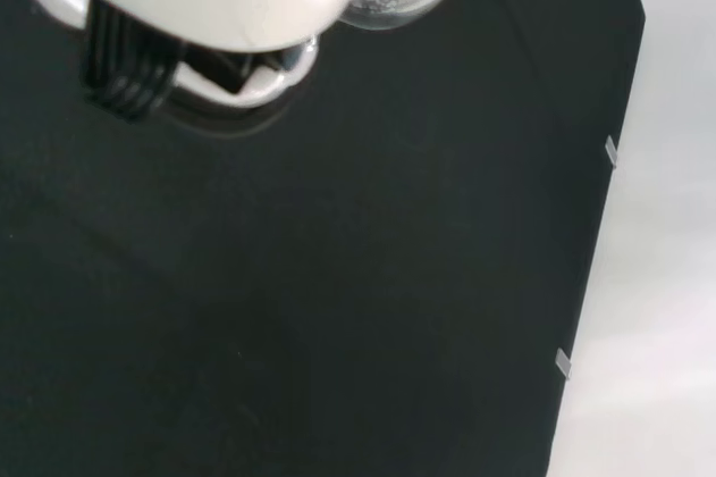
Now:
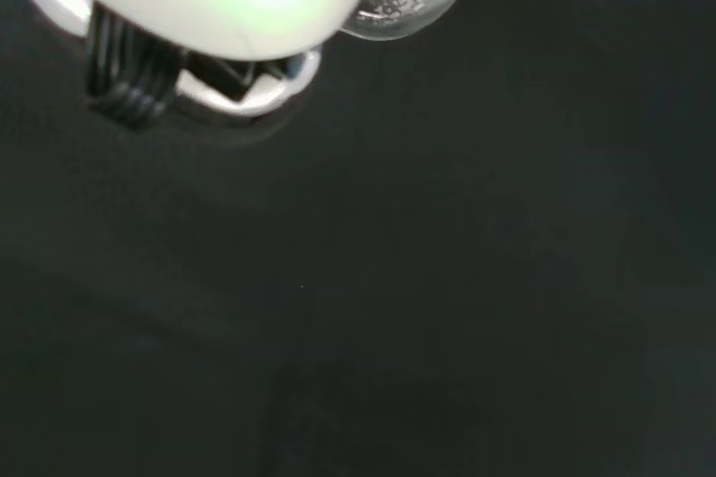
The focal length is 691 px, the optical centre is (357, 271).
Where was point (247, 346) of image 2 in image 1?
[188, 275]
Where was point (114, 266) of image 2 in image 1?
[77, 168]
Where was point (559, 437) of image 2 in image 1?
[427, 404]
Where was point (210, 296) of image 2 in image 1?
[163, 219]
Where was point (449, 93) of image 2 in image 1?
[407, 67]
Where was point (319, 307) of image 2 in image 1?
[258, 249]
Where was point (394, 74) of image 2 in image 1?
[365, 34]
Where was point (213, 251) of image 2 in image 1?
[174, 173]
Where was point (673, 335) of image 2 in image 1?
[528, 330]
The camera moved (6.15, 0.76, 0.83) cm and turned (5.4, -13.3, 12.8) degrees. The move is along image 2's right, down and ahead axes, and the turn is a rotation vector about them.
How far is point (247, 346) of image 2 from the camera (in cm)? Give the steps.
Same point in image 1: (188, 275)
Lens distortion: small
With the camera's turn undone = (188, 275) rotated by (-5.4, 13.3, -12.8) degrees = (362, 358)
Disparity in x = 362 - 247 = 115 px
Pixels from centre = 362 - 357 = 5 px
Depth = (focal length * move right - pixels from centre * move ahead) / disparity = (691 * 6.15 - 5 * 0.83) / 115 = (4249.65 - 4.15) / 115 = 4245.5 / 115 = 36.9 cm
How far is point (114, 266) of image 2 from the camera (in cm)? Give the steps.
Same point in image 1: (77, 168)
Lens distortion: small
With the camera's turn undone = (77, 168) rotated by (-5.4, 13.3, -12.8) degrees = (243, 281)
Disparity in x = 243 - 114 = 129 px
Pixels from centre = 243 - 357 = -114 px
Depth = (focal length * move right - pixels from centre * move ahead) / disparity = (691 * 6.15 - (-114) * 0.83) / 129 = (4249.65 - (-94.62)) / 129 = 4344.27 / 129 = 33.7 cm
